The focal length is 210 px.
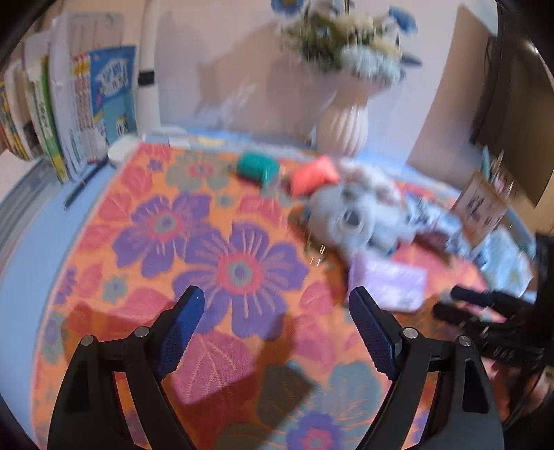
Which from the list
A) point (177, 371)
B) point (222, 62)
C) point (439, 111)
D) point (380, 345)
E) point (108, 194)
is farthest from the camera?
point (439, 111)

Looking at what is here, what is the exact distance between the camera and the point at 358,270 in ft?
0.538

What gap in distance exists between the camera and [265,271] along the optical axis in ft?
0.587

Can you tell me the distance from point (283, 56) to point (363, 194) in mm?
317

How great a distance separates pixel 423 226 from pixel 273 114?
13.65 inches

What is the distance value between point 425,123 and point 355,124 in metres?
0.279

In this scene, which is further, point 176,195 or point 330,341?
point 176,195

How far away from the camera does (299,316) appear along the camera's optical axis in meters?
0.155

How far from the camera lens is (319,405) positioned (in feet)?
0.348

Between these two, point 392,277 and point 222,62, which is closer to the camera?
point 392,277

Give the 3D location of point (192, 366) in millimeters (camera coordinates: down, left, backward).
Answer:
(90, 55, -113)

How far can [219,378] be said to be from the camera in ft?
0.366

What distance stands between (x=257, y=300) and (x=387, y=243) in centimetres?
13.1

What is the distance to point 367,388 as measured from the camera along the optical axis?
0.116 m

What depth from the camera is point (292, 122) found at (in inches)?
15.95

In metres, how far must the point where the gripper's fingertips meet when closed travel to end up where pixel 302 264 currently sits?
0.066

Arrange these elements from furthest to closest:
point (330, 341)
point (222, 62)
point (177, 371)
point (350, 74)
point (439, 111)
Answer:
point (439, 111) > point (222, 62) > point (350, 74) > point (330, 341) > point (177, 371)

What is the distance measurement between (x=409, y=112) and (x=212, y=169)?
18.03 inches

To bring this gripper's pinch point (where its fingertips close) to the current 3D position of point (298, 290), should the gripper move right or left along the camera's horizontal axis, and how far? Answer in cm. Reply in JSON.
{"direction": "right", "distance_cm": 2.0}

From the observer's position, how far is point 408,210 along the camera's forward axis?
0.745 ft

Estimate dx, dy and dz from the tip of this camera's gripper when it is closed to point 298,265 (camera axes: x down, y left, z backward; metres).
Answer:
(-0.004, -0.021, -0.059)

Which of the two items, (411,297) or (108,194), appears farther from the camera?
(108,194)

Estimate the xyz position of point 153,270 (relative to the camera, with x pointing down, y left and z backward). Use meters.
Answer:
(0.033, 0.103, -0.158)

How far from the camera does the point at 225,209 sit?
0.732 feet

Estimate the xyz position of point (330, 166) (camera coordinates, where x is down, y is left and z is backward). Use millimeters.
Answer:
(-80, -69, -249)

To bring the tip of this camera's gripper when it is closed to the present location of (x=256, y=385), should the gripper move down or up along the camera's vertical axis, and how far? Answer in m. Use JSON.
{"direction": "down", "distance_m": 0.067}

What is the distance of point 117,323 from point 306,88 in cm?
46.1
